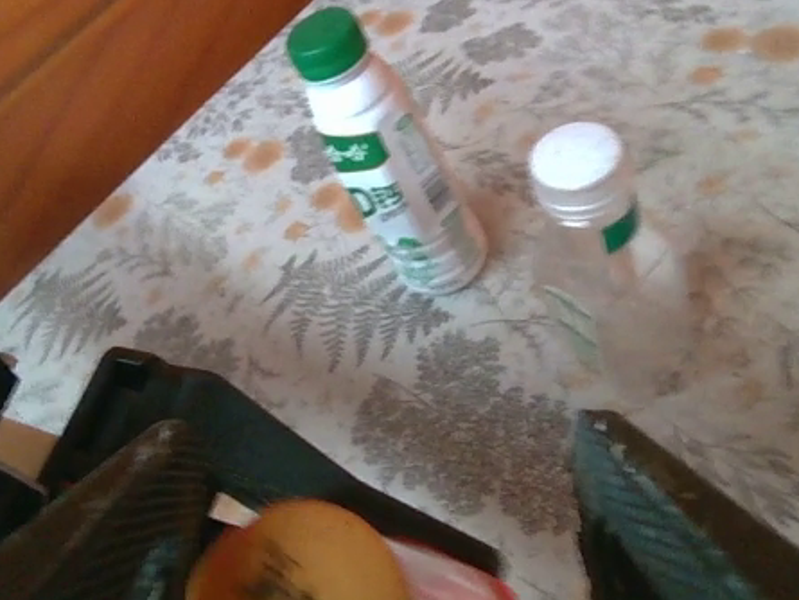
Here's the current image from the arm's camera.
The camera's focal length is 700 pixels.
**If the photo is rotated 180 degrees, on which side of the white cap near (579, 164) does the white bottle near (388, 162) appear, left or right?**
right

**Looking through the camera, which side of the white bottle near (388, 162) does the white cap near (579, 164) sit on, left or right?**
right

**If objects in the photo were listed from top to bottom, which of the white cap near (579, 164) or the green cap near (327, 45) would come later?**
the white cap

